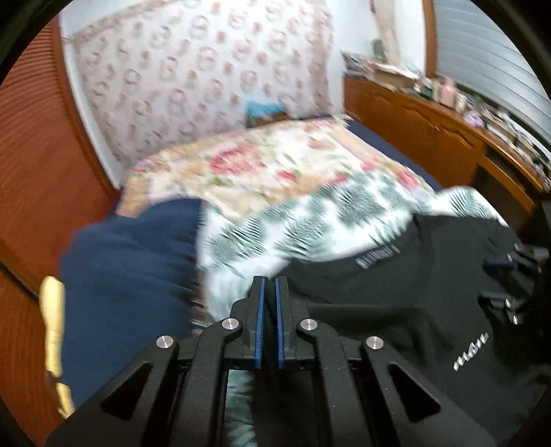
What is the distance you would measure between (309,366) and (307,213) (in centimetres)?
57.5

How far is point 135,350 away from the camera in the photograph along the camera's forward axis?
0.09 meters

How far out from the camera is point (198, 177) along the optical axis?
33.65 inches

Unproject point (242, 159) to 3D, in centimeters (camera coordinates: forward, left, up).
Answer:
(93.9, 13.0, 34.1)

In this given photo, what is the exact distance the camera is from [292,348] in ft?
0.21

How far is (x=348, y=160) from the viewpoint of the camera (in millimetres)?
864

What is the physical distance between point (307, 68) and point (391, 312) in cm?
196.9

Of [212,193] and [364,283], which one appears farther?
[212,193]

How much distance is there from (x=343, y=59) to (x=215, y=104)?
129.5 centimetres

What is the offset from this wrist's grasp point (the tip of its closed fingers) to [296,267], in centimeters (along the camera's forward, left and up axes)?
(8.1, -2.6, 0.0)

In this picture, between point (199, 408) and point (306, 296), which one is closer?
point (199, 408)

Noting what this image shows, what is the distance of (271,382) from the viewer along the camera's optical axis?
12.2 cm

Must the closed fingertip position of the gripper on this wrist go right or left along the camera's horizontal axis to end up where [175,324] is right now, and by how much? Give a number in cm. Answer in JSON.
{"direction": "left", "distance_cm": 5.7}

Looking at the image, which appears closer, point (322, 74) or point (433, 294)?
point (433, 294)

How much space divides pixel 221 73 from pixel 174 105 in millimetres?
455

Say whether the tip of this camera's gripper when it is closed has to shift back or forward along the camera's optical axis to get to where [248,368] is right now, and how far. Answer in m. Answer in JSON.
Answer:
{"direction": "back", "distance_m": 0.068}

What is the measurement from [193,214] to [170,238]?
0.03m

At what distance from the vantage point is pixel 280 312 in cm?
8.3

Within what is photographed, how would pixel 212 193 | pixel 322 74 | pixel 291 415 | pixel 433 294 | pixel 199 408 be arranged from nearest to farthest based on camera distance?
1. pixel 199 408
2. pixel 291 415
3. pixel 433 294
4. pixel 212 193
5. pixel 322 74

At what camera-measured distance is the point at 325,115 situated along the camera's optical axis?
5.827ft

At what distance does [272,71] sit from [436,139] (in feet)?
4.46

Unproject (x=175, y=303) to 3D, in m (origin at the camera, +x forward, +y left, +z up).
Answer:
(0.119, 0.059, -0.044)

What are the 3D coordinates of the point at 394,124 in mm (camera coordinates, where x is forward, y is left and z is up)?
(1294, -963, 842)

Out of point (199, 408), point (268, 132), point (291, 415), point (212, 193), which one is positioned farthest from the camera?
point (268, 132)

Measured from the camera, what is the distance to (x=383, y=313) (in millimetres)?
155

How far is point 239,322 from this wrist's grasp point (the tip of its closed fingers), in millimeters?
58

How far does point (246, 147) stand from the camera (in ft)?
3.33
